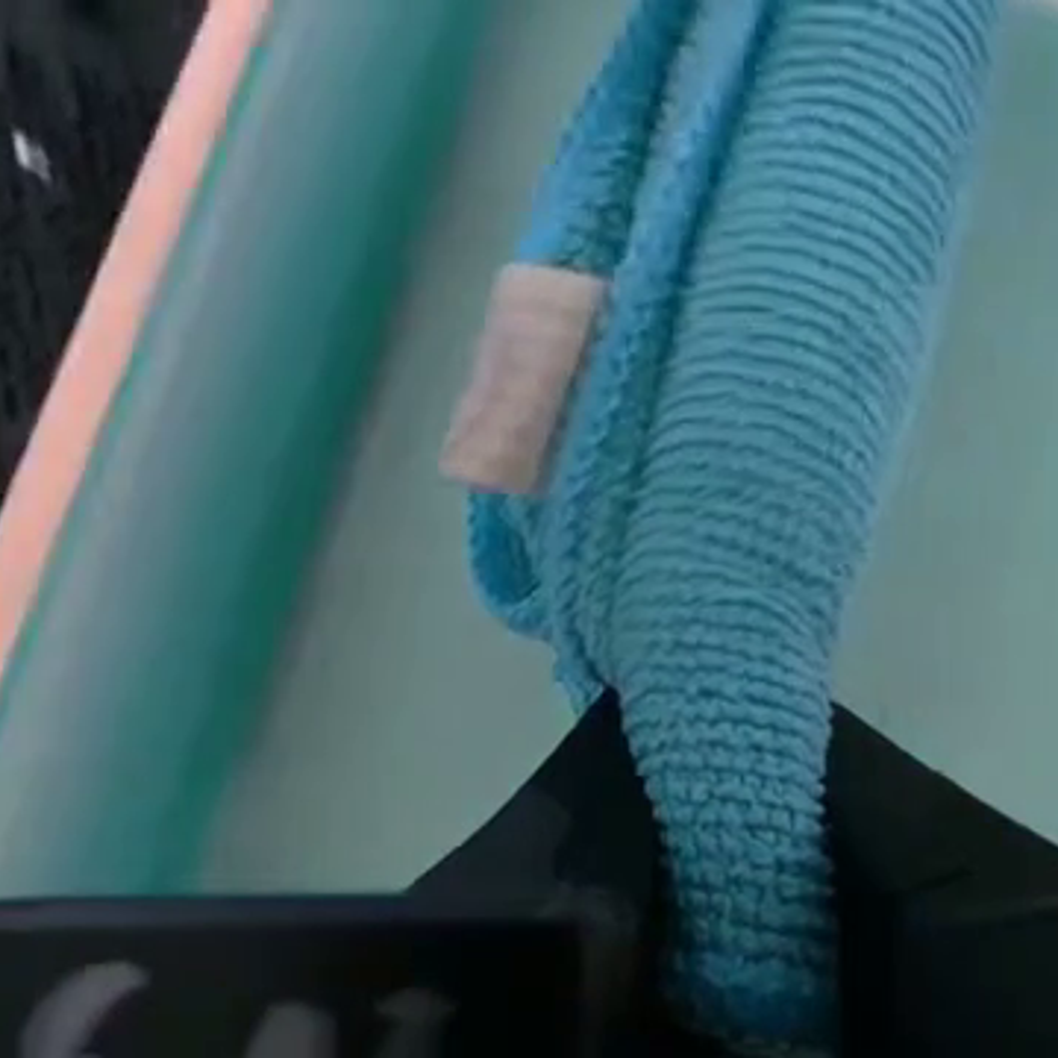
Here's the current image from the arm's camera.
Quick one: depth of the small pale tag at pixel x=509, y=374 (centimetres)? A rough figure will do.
11 cm
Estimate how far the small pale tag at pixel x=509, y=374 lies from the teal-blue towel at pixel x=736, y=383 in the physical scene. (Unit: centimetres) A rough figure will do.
3 cm
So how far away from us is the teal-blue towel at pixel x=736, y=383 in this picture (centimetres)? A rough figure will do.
9 cm
